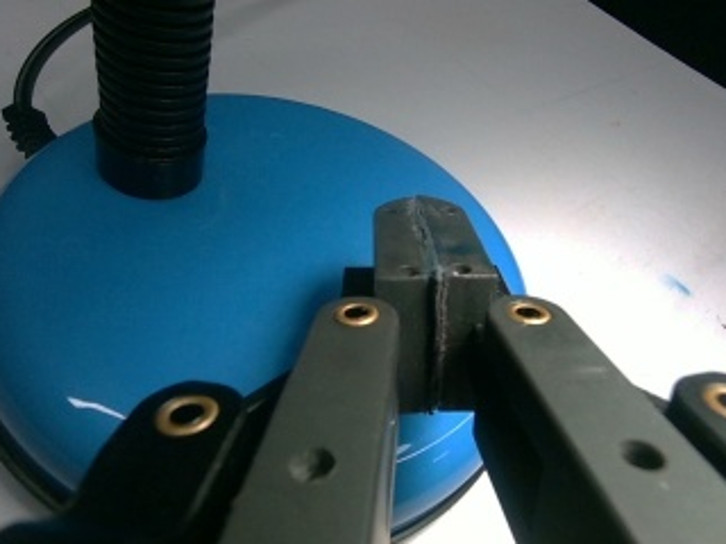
Let me know the depth of the surface at (418, 384). about 0.085 m
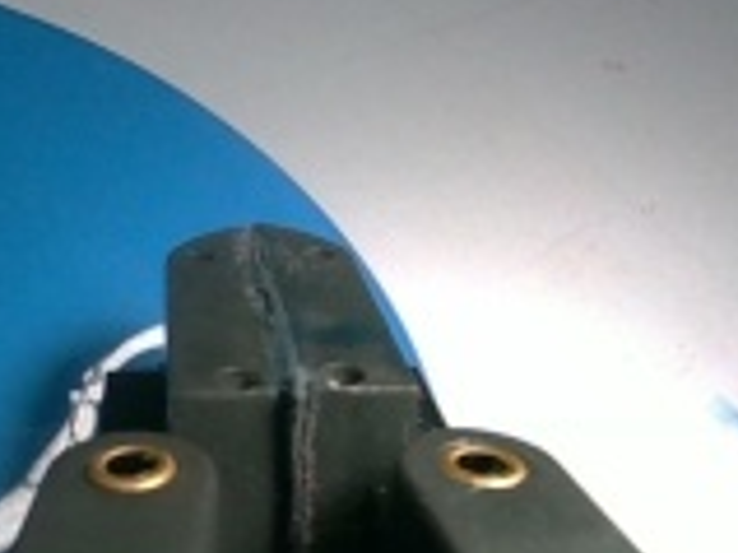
Let me know the depth of the surface at (150, 383). about 0.093 m
